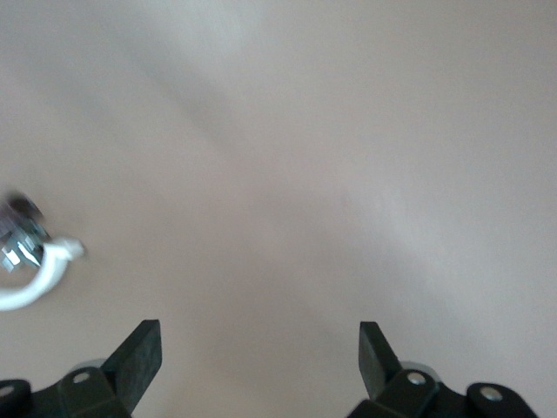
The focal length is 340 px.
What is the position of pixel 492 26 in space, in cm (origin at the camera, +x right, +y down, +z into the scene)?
(20.8, -18.3, 32.9)

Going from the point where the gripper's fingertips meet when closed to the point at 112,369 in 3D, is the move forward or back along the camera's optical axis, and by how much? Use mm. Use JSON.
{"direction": "back", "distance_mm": 50}

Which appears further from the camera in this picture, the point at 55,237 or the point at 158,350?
the point at 55,237

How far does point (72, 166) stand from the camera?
366 mm

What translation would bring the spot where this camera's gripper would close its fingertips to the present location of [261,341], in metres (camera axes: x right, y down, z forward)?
(-0.014, 0.100, 0.260)

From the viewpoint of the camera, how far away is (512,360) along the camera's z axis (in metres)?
0.431

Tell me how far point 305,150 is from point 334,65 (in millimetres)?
89

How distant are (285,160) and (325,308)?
0.186 m

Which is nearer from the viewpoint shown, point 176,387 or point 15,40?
point 15,40

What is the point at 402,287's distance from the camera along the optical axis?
405 millimetres

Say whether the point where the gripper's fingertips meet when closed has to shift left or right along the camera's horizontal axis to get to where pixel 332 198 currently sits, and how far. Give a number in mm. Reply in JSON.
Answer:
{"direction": "right", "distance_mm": 67}

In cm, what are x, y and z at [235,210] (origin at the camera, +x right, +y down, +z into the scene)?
(-5.1, -0.3, 37.9)

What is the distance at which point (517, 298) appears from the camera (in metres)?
0.408

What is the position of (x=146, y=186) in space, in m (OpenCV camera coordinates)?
(-0.149, -0.029, 0.372)

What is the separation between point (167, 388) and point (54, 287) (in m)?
0.193

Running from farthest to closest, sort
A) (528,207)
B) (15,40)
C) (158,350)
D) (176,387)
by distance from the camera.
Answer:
1. (176,387)
2. (528,207)
3. (15,40)
4. (158,350)

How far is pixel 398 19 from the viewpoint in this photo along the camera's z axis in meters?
0.327

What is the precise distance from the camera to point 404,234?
0.387 m

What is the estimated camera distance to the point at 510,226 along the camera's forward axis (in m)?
0.385

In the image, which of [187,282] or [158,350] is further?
[187,282]

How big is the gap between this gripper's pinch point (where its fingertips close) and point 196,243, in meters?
0.243

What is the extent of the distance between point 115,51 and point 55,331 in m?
0.342

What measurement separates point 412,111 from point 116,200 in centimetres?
33.6

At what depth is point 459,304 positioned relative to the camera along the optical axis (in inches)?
16.18

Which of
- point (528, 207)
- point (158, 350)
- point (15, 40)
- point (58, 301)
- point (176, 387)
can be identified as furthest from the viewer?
point (176, 387)

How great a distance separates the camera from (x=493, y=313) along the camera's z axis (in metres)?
0.414

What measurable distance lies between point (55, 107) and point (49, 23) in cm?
7.8
